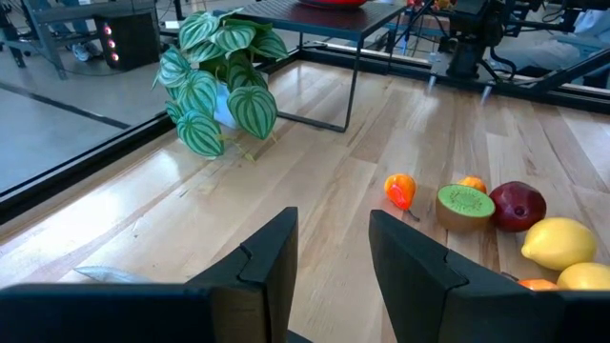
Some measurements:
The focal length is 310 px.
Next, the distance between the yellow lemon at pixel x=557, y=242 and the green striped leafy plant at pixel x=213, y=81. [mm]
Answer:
about 360 mm
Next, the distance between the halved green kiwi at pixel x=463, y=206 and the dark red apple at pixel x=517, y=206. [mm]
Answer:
about 49 mm
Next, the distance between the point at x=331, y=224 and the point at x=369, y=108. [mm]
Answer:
about 300 mm
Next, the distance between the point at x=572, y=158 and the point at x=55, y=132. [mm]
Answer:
about 2636 mm
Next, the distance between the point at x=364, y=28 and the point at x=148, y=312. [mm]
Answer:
about 420 mm
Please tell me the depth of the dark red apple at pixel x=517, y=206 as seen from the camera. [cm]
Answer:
about 27.8 cm
